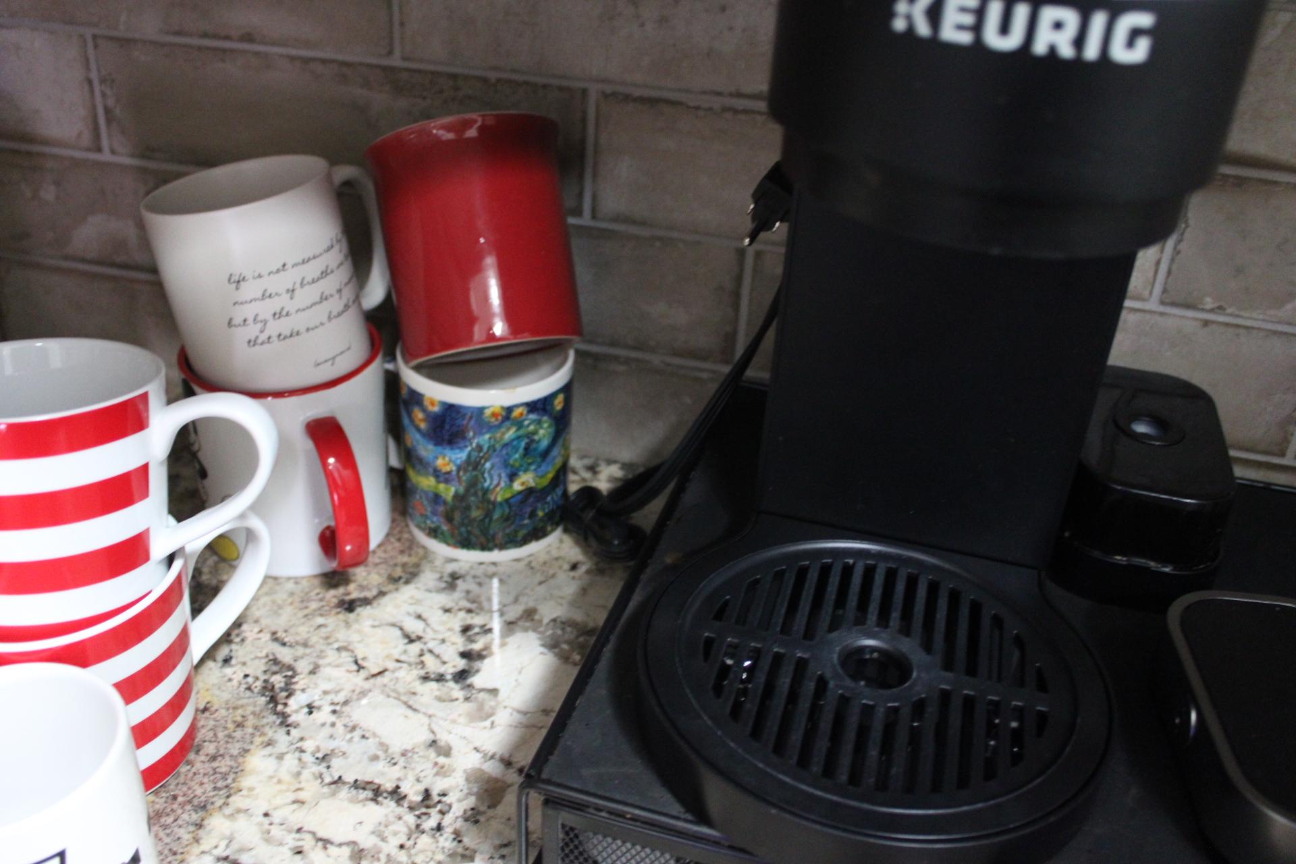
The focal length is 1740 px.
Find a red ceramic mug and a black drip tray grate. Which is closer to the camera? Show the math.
Red ceramic mug: at (477, 235), depth: about 71.0 cm
Black drip tray grate: at (877, 676), depth: about 61.9 cm
Comparison: 61.9 < 71.0
Closer to the camera: black drip tray grate
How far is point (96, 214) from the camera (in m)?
0.855
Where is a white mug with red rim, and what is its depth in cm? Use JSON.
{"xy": [311, 468], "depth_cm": 73.7}
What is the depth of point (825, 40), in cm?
49.4
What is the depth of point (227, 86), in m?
0.805
